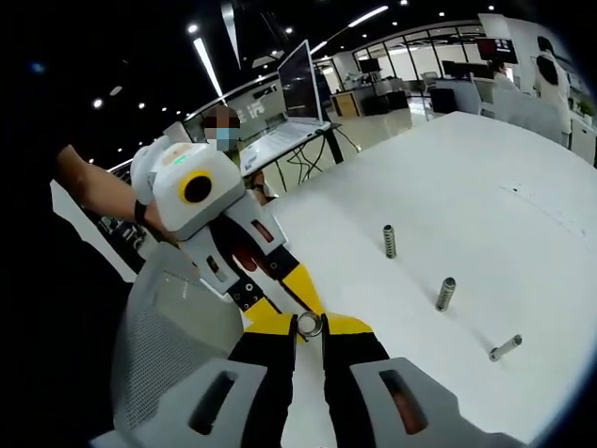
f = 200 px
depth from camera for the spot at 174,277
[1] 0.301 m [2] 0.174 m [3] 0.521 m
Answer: 1
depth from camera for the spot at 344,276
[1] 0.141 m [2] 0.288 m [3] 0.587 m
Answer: 2
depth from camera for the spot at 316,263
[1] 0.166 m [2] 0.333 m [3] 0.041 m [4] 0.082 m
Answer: 2
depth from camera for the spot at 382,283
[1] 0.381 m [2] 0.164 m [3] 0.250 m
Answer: 3
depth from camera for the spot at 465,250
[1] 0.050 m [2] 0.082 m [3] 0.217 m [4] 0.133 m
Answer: 3
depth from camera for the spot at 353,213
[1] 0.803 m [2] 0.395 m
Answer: 2
